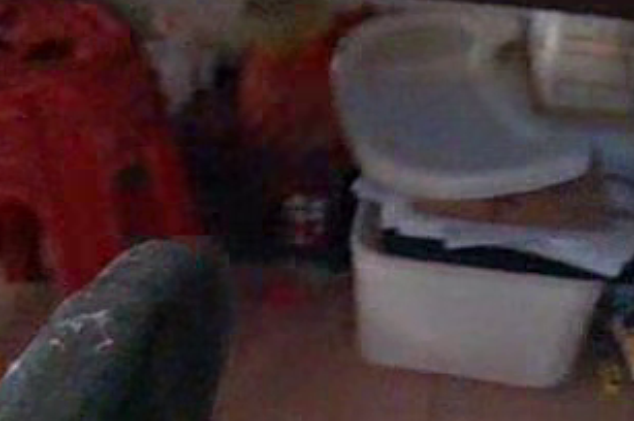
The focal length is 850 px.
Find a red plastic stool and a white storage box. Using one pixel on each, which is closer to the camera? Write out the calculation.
Red plastic stool: pixel (11, 110), depth ≈ 73.7 cm
White storage box: pixel (451, 318), depth ≈ 99.5 cm
Comparison: 73.7 < 99.5
Answer: red plastic stool
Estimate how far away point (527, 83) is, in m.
1.118
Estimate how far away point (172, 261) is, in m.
0.087
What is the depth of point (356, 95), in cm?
107.9
